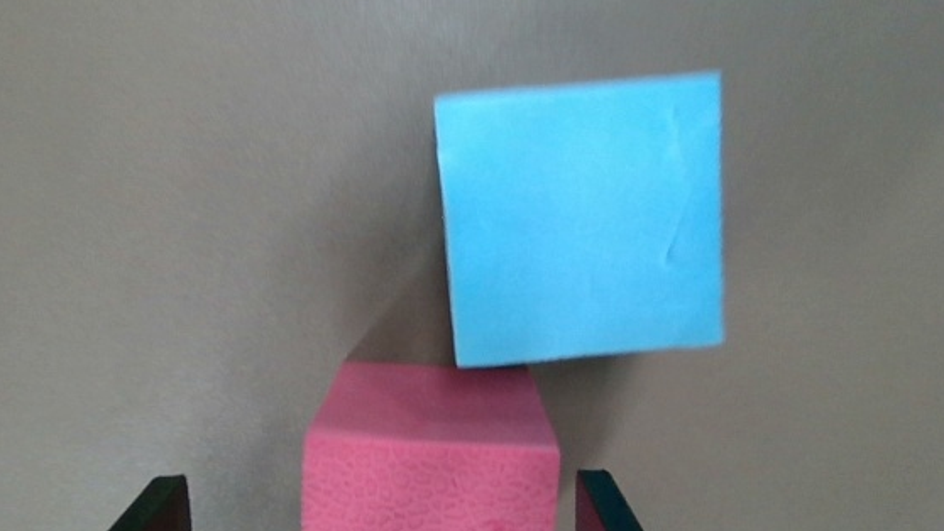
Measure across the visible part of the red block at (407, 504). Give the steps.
Physical size ≈ 6.0 cm
Edges: (301, 503), (555, 507)
Size in pixels = √((555 − 301)² + (507 − 503)²) = 254 px
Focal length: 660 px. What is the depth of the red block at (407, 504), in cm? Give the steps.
Distance from the camera = focal length × physical size / size in pixels = 660 × 6.0 / 254 = 15.6 cm
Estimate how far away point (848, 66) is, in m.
0.190
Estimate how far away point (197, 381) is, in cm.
20.9
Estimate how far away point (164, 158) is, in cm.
19.9
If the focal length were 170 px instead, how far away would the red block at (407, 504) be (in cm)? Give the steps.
Distance from the camera = focal length × physical size / size in pixels = 170 × 6.0 / 254 = 4.0 cm
